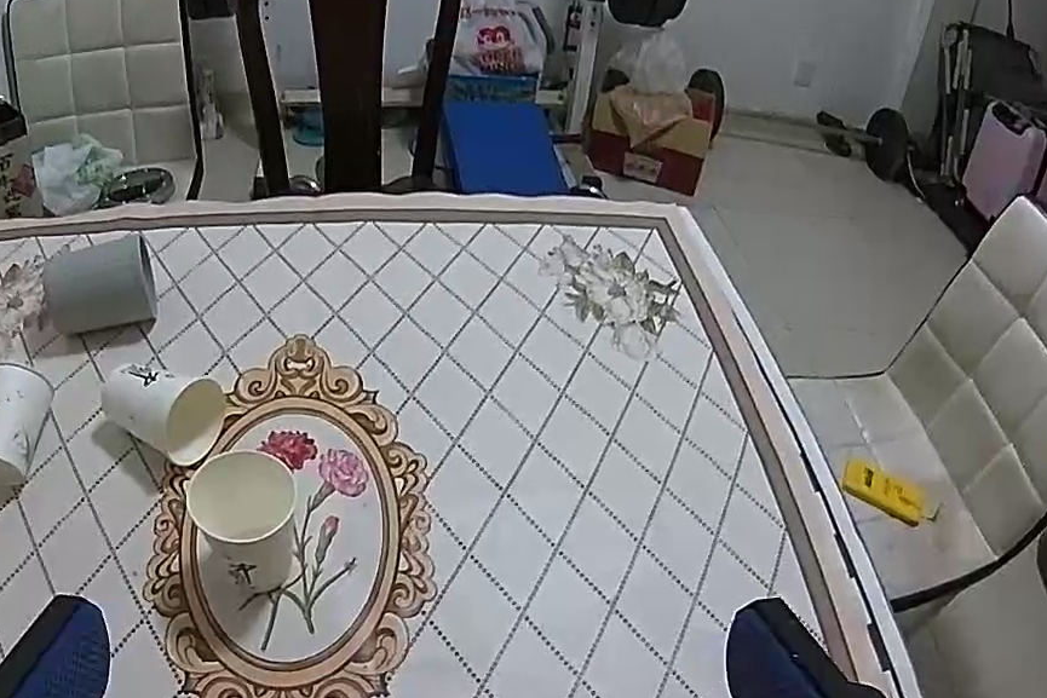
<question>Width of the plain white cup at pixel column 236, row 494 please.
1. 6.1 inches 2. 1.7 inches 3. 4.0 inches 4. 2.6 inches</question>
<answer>4. 2.6 inches</answer>
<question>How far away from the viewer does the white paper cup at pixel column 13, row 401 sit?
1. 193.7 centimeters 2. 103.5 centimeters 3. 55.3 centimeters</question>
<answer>3. 55.3 centimeters</answer>
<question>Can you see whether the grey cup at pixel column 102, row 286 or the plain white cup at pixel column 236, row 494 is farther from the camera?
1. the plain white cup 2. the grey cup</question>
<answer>2. the grey cup</answer>
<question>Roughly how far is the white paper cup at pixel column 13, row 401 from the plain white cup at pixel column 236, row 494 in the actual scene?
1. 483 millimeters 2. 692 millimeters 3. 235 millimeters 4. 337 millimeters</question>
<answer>3. 235 millimeters</answer>
